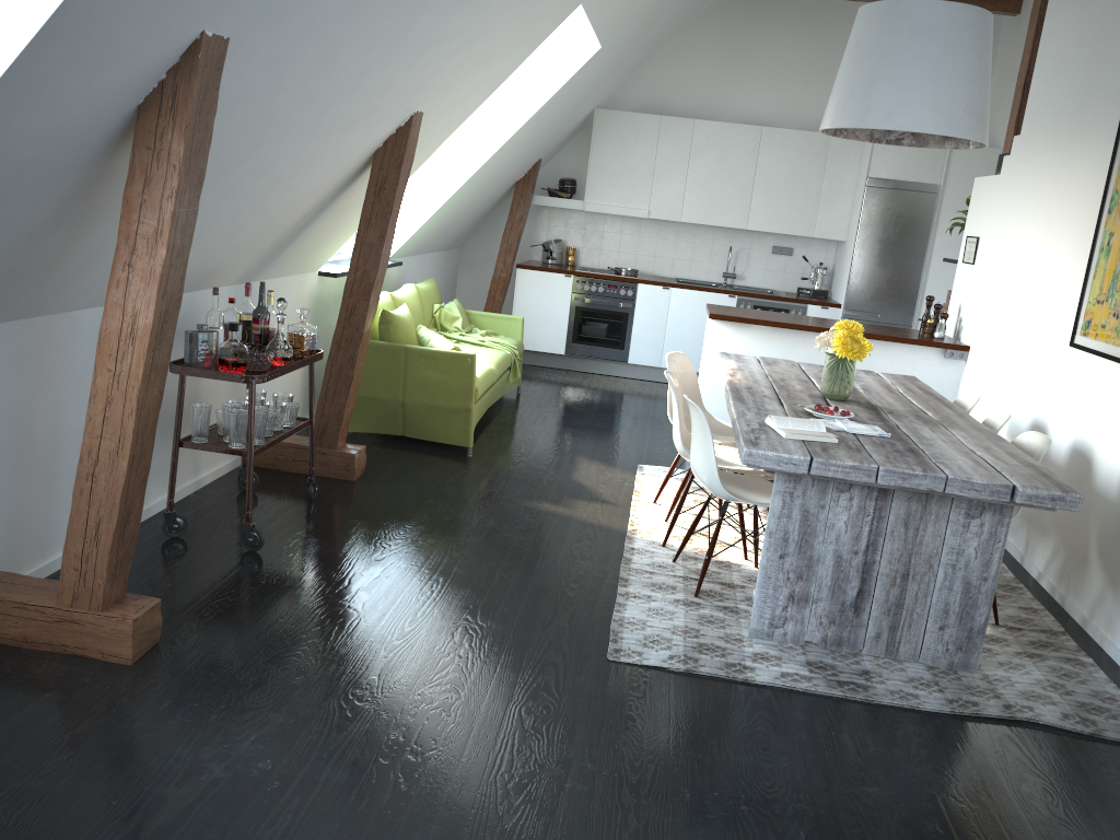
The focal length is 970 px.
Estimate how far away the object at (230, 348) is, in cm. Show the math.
Edges: (235, 322), (231, 372)
Real size ≈ 20.0 cm
Apparent size = sqrt((235 - 231)^2 + (372 - 322)^2) = 50 px
Distance from the camera = focal length * real size / apparent size = 970 * 20.0 / 50 = 388.0 cm
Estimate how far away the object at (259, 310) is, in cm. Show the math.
Edges: (261, 282), (259, 346)
Real size ≈ 28.4 cm
Apparent size = sqrt((261 - 259)^2 + (346 - 282)^2) = 64 px
Distance from the camera = focal length * real size / apparent size = 970 * 28.4 / 64 = 430.4 cm
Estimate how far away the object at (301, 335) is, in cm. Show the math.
Edges: (302, 308), (302, 355)
Real size ≈ 21.3 cm
Apparent size = 355 - 308 = 47 px
Distance from the camera = focal length * real size / apparent size = 970 * 21.3 / 47 = 439.6 cm
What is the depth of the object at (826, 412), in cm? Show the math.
Edges: (806, 411), (853, 414)
Real size ≈ 19.6 cm
Apparent size = sqrt((853 - 806)^2 + (414 - 411)^2) = 47 px
Distance from the camera = focal length * real size / apparent size = 970 * 19.6 / 47 = 404.5 cm
